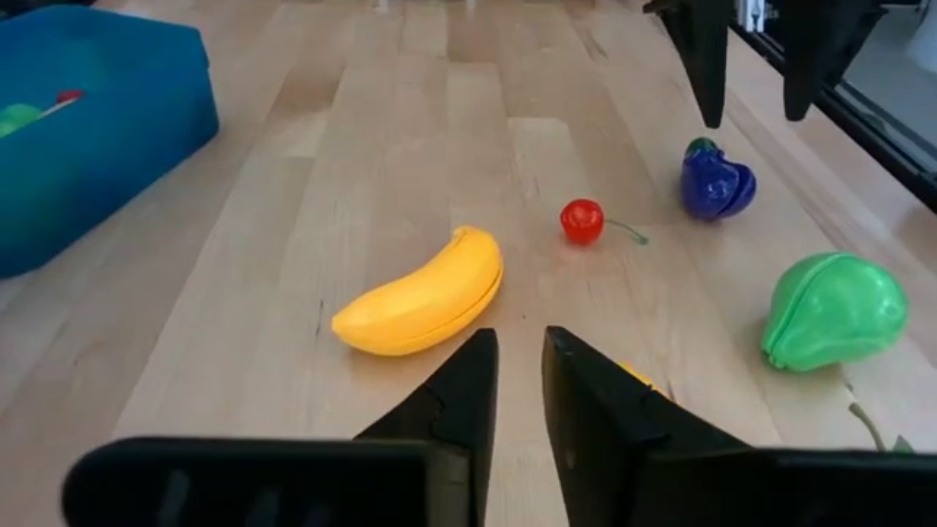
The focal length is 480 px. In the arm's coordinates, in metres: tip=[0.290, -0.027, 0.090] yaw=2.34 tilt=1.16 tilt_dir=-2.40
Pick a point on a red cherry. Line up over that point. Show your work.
Red cherry: pixel (581, 221)
Spot straight below the gripper: (487, 509)
Error right in the picture ≈ 0.055 m
Error up in the picture ≈ 0.146 m
Picture right, in the arm's axes = (cos(yaw), sin(yaw)) = (cos(2.34), sin(2.34)) = (-0.696, 0.718)
Picture up, in the arm's axes = (-sin(yaw), cos(yaw)) = (-0.718, -0.696)
Move = error right · picture right + error up · picture up = 0.055 · (-0.696, 0.718) + 0.146 · (-0.718, -0.696) = (-0.143, -0.062) m
Goal = tip + move = (0.290, -0.027) + (-0.143, -0.062) = (0.147, -0.089) m
Distance to move = √((-0.143)² + (-0.062)²) = 0.156 m
Already lined up (within 0.02 m)? 0.156 ≥ 0.02, so no
